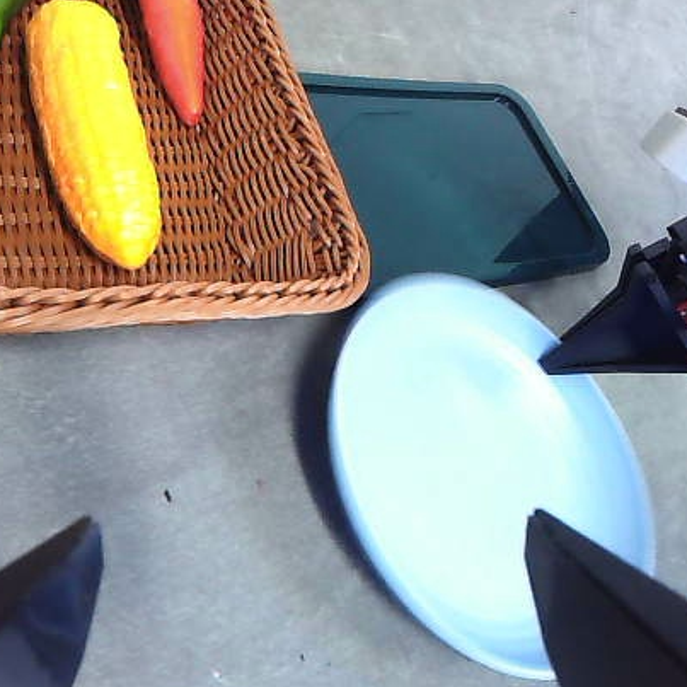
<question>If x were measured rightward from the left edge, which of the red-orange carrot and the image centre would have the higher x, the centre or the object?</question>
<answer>The centre.</answer>
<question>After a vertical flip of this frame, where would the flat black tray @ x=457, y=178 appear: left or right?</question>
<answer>Right.</answer>
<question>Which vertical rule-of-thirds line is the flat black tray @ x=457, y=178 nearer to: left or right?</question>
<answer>Right.</answer>
